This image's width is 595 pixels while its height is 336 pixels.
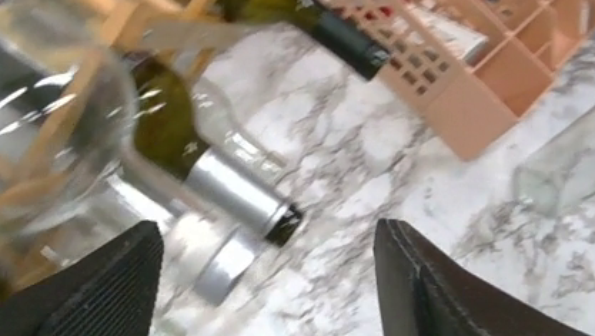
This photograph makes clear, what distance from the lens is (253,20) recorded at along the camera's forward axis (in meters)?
0.43

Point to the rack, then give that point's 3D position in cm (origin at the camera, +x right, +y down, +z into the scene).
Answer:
(114, 20), at (-8.6, -6.9, 28.8)

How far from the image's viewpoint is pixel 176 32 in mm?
333

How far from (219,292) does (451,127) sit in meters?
0.43

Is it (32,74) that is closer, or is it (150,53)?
(32,74)

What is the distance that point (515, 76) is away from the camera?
631 millimetres

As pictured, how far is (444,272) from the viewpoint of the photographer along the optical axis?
0.11 metres

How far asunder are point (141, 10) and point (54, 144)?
0.298 ft

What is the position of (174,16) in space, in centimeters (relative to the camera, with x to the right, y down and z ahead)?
(-6.5, -8.0, 32.4)

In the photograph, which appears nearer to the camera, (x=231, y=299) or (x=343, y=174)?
(x=231, y=299)

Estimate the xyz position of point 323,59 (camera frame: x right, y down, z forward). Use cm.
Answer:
(2.6, -11.2, 63.3)

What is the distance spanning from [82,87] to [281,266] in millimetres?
309

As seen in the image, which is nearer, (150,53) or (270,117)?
(150,53)

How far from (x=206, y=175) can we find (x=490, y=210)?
365 mm

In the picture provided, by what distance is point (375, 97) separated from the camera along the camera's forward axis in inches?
24.98

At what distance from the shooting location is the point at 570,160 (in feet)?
2.01

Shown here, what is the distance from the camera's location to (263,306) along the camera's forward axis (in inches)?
19.59

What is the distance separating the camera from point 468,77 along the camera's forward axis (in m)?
0.57
